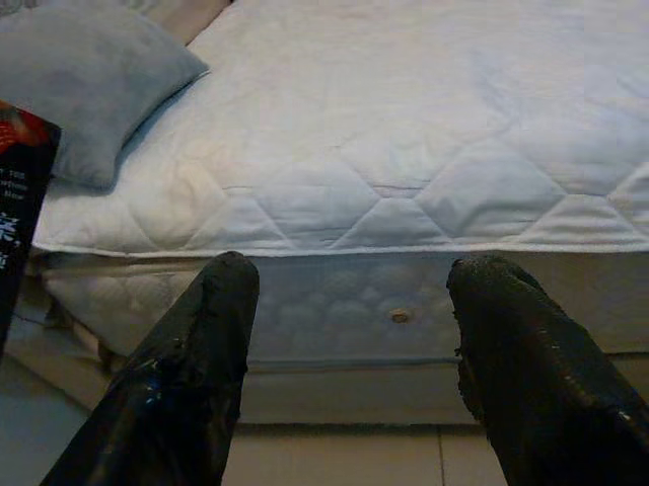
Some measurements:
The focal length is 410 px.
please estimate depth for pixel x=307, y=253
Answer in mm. 496 millimetres
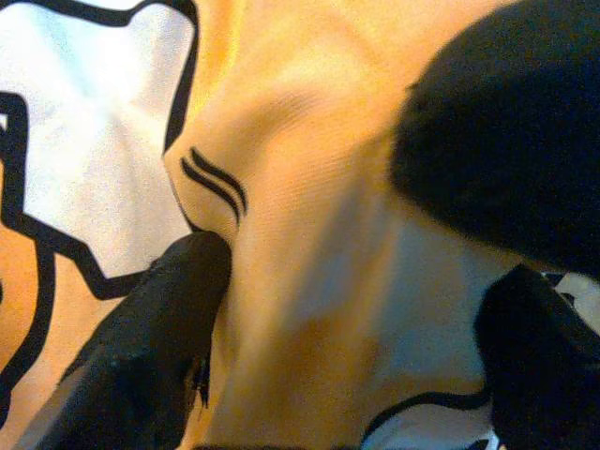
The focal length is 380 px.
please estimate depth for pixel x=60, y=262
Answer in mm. 109 millimetres
